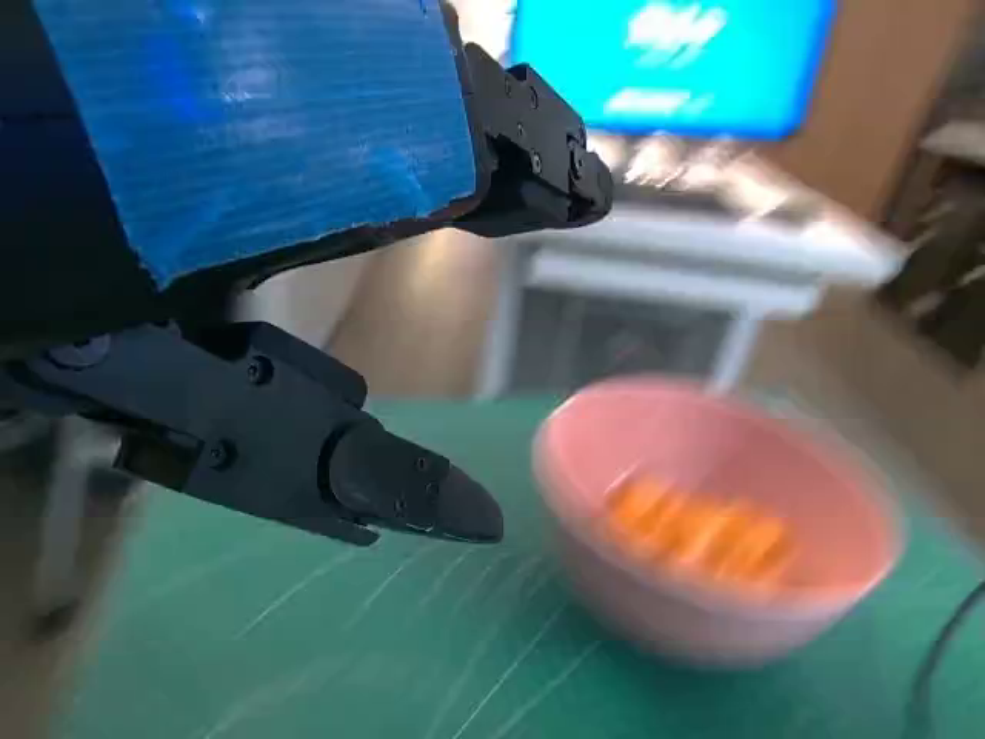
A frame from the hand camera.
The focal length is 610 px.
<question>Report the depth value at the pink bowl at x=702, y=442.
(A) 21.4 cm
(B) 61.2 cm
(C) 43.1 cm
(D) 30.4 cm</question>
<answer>C</answer>
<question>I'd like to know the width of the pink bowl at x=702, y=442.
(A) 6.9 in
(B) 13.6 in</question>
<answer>A</answer>
